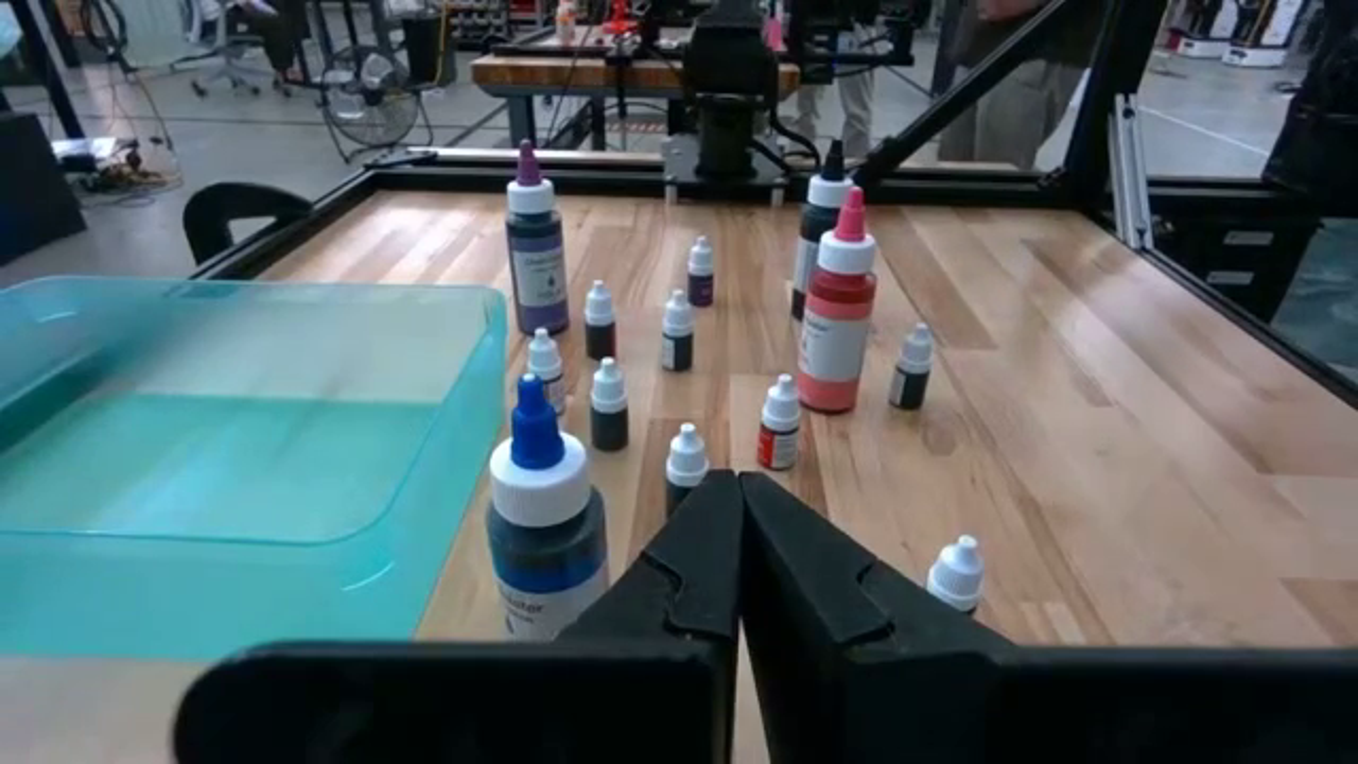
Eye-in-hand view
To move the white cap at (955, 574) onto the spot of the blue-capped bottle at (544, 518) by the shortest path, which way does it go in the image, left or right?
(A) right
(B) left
B
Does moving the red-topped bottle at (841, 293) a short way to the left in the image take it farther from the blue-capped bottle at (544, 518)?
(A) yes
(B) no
B
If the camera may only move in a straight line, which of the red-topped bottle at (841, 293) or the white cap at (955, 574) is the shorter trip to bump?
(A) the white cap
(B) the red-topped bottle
A
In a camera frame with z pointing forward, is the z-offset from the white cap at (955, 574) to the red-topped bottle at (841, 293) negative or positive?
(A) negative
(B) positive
B
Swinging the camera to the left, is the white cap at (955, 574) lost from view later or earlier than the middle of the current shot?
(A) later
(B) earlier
B
